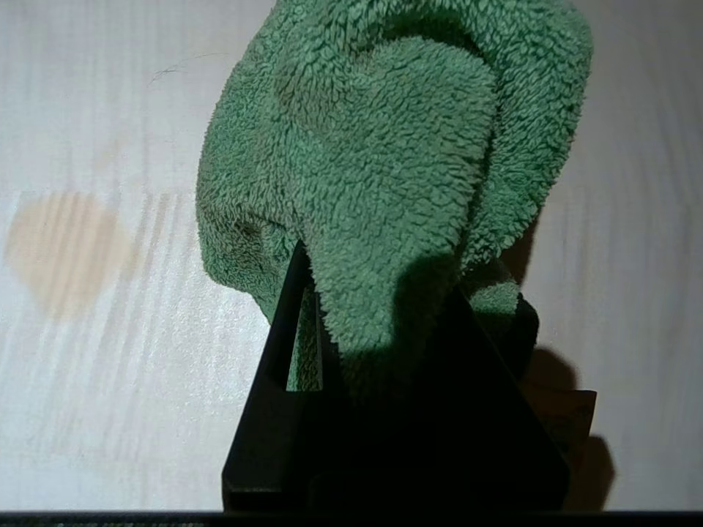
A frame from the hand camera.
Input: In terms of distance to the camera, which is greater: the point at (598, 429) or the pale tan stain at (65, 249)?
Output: Probably the pale tan stain at (65, 249).
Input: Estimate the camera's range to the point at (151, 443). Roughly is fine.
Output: Estimated at 218 millimetres.
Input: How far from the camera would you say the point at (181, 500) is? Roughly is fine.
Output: Maybe 212 millimetres.
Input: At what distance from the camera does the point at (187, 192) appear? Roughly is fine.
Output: The depth is 241 millimetres.
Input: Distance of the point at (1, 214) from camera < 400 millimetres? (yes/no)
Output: Yes.
